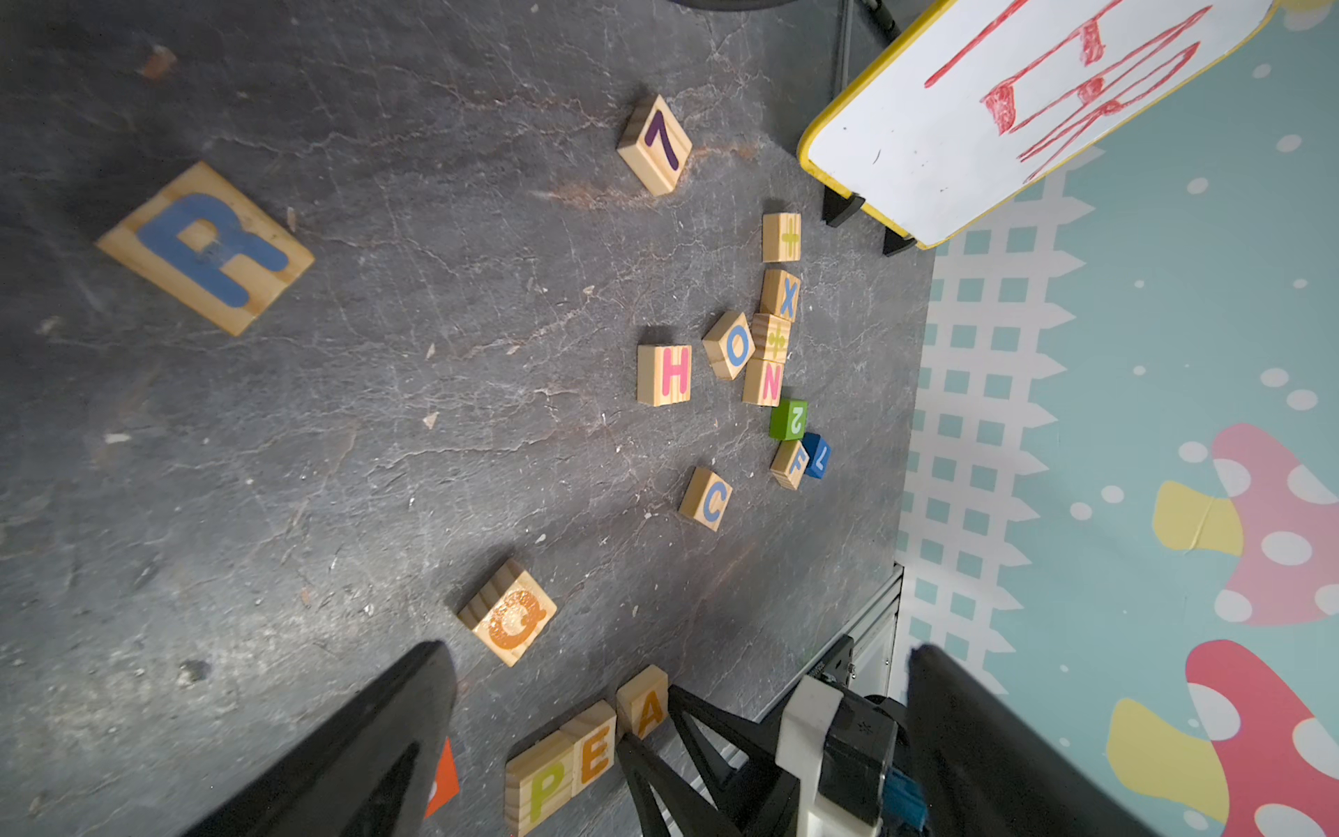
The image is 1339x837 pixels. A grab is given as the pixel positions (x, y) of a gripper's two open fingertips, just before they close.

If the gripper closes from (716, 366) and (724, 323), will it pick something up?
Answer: No

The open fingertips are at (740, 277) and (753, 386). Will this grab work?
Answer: No

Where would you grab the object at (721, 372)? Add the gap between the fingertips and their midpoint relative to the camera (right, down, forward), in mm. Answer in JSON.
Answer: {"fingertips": [[711, 389], [729, 300]], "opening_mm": 56, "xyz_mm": [29, -37, 301]}

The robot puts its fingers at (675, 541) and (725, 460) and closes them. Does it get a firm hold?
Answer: Yes

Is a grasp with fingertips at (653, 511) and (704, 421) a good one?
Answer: No

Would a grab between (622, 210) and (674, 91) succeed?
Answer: Yes

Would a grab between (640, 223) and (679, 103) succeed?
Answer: Yes

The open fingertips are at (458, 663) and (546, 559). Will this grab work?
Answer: Yes

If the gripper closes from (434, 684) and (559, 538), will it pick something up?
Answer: Yes

